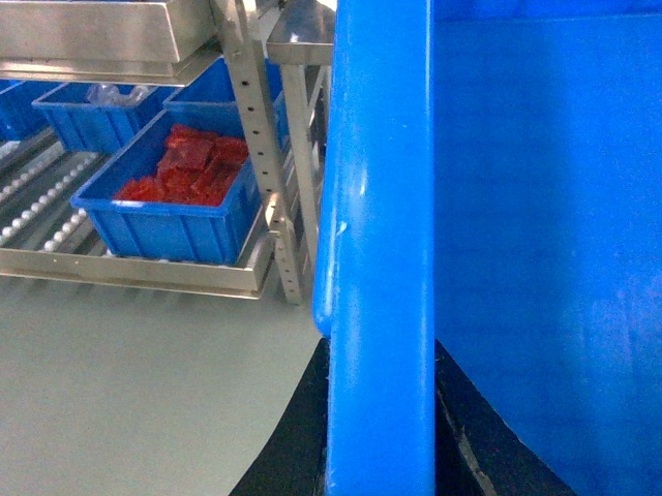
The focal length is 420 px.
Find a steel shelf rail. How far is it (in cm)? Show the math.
Location: (373, 284)
Endpoints: (320, 248), (432, 248)
Size in pixels = 432 − 320 = 112 px
Physical size ≈ 1.8 cm
Depth = focal length × physical size / size in pixels = 420 × 1.8 / 112 = 6.8 cm
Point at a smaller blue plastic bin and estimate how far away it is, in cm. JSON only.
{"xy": [208, 235], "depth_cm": 94.1}
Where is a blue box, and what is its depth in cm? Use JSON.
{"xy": [22, 121], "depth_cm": 140.9}
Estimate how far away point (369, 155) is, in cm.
7.1
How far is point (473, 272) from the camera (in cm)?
22.2
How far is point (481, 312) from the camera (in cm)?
21.5
